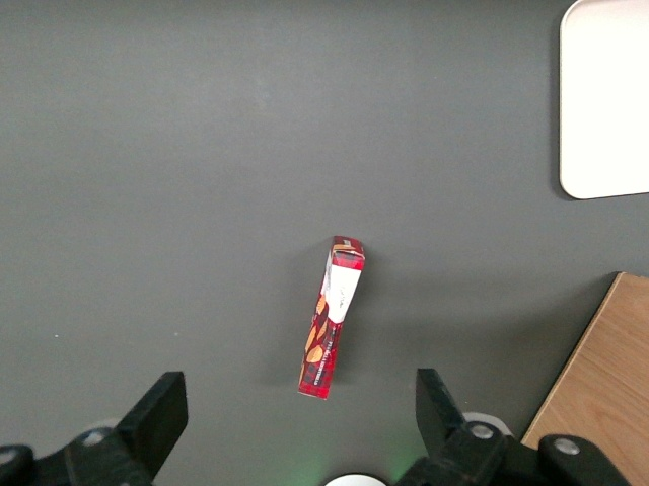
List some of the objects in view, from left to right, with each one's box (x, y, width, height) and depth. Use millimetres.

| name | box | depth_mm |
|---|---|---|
| red snack box | [298, 236, 67, 163] | 486 |
| white tray | [560, 0, 89, 198] | 538 |

